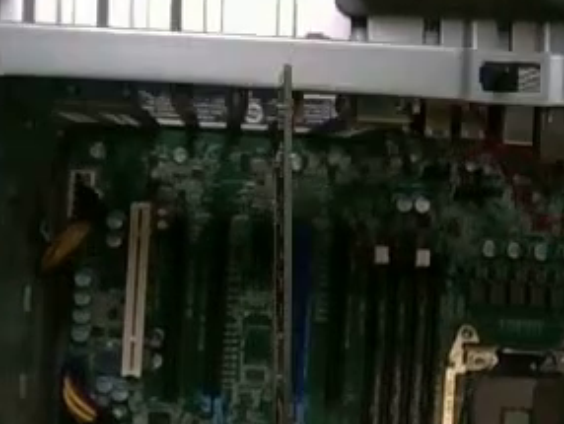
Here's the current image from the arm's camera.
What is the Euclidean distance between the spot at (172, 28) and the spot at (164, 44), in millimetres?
Looks like 175 mm.
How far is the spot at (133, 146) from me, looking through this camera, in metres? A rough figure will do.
0.39 m from the camera.
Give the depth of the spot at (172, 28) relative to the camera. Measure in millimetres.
The camera is 410 mm from the spot at (172, 28).
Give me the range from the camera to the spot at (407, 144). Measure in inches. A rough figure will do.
16 in.
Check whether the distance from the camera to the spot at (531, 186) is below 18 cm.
no
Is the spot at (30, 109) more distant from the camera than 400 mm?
no
